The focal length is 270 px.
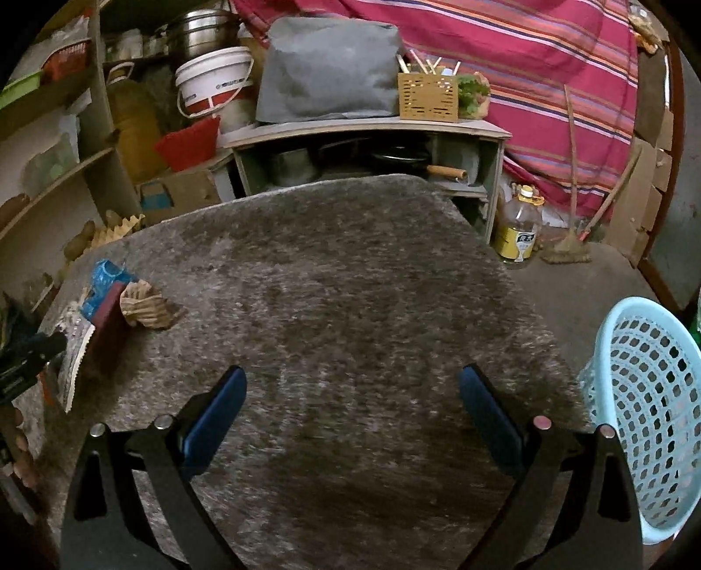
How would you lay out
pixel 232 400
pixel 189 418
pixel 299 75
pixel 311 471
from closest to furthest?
pixel 189 418 → pixel 232 400 → pixel 311 471 → pixel 299 75

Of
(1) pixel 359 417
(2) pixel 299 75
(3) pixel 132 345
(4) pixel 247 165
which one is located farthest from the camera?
(4) pixel 247 165

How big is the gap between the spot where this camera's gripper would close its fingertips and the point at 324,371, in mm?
47

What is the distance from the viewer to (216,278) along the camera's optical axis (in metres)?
0.254

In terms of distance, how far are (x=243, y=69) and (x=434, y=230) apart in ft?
2.995

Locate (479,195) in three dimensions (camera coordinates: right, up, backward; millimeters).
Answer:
(363, 262, -672)

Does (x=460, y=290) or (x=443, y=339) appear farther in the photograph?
(x=460, y=290)

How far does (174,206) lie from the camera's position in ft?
2.077

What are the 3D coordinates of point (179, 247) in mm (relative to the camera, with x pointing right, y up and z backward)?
(-231, 55, -307)

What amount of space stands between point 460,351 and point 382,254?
0.119 m

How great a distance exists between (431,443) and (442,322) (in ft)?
0.287

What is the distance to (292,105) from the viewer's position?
0.689 meters

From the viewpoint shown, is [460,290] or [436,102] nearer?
[460,290]

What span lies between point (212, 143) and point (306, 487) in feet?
2.785

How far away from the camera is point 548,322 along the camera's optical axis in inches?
29.34

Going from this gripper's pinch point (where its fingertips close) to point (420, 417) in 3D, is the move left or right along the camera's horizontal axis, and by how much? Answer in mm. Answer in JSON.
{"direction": "right", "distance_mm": 38}

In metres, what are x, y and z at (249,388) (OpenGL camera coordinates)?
(-0.068, -0.067, -0.162)

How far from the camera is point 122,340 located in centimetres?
20.0

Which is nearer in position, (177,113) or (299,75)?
(299,75)

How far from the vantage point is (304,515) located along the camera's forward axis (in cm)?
10.1

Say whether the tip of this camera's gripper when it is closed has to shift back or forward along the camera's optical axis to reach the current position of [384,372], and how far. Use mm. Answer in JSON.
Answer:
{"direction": "forward", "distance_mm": 34}

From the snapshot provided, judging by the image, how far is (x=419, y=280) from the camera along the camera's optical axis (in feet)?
0.712

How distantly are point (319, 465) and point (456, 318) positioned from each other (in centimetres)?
13.4

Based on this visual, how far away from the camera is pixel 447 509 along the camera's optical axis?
0.313ft

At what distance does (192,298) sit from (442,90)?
2.238 feet

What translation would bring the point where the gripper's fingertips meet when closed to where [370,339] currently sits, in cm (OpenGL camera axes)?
(1.2, 0.2, -5.3)

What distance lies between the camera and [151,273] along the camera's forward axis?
0.278 m
